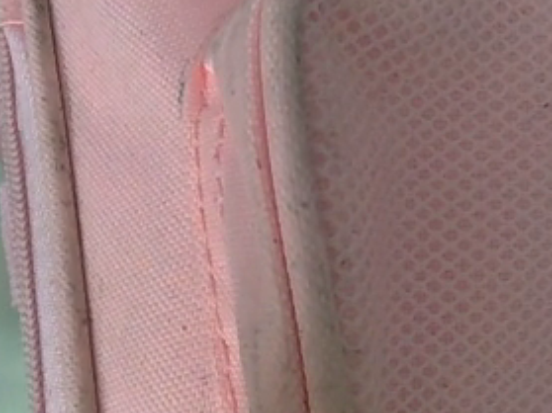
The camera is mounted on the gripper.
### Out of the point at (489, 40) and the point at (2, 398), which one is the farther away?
I'd go with the point at (2, 398).

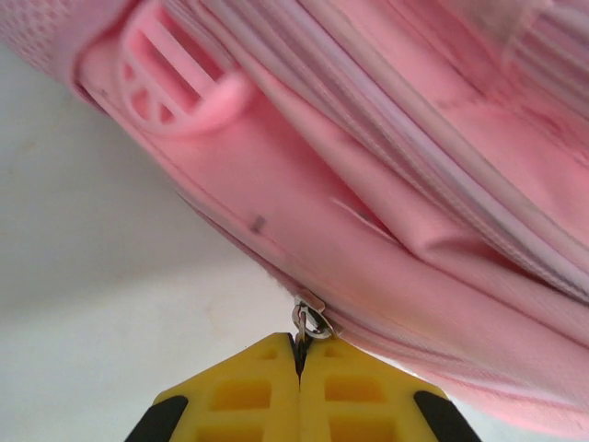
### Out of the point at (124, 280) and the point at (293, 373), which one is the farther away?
I'd go with the point at (124, 280).

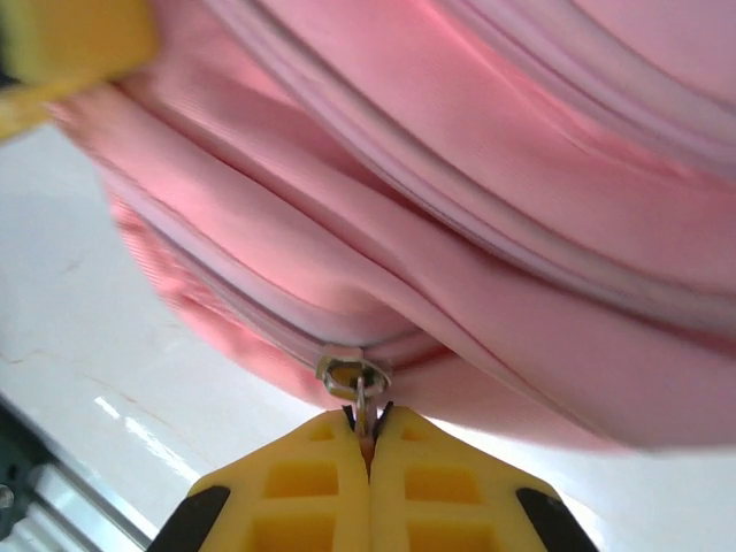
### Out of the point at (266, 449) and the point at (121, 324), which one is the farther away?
I'd go with the point at (121, 324).

